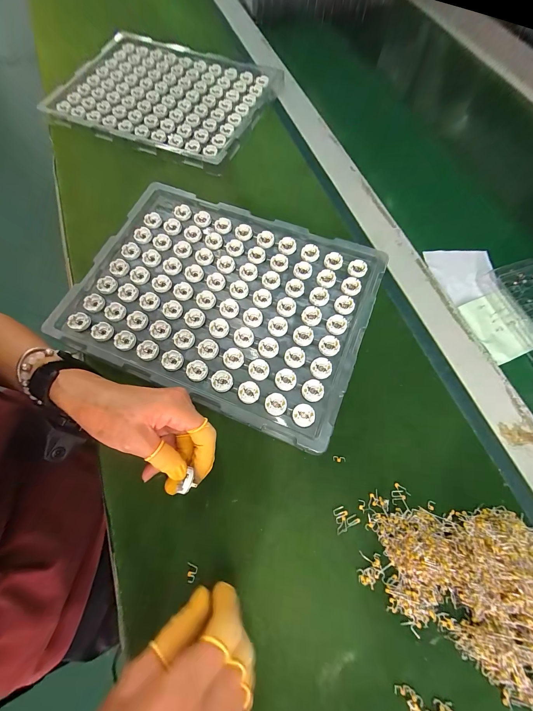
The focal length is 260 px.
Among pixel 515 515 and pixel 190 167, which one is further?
pixel 190 167

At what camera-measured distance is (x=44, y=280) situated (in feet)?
1.57

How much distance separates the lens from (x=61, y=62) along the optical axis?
1.907 ft

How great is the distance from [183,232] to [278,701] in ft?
1.57

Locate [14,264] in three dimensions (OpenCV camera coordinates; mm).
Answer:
(-448, -163, 457)

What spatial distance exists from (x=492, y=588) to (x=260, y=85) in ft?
2.41

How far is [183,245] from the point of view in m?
0.34

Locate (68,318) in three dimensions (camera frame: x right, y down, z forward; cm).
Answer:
(-23.5, -4.5, 30.6)

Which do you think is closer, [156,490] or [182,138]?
[156,490]

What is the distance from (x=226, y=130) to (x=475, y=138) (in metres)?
0.82

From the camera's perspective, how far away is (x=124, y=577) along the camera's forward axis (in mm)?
236

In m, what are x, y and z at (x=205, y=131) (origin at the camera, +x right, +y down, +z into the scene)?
(-0.098, -0.358, 0.412)

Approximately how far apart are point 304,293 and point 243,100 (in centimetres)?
37.8

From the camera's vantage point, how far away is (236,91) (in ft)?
1.48

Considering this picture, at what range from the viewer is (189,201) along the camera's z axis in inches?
14.39

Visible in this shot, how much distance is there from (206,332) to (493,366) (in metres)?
0.33

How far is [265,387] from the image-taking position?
279 millimetres

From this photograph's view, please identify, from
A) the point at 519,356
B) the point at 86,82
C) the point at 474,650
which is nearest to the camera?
the point at 474,650

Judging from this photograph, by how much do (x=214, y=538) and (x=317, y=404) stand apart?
0.16 metres

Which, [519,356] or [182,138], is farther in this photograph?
[182,138]

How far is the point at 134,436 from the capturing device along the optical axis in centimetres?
21.2

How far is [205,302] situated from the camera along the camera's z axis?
0.31 m

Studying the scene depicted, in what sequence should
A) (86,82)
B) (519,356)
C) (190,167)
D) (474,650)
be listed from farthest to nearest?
(86,82) > (190,167) > (519,356) > (474,650)
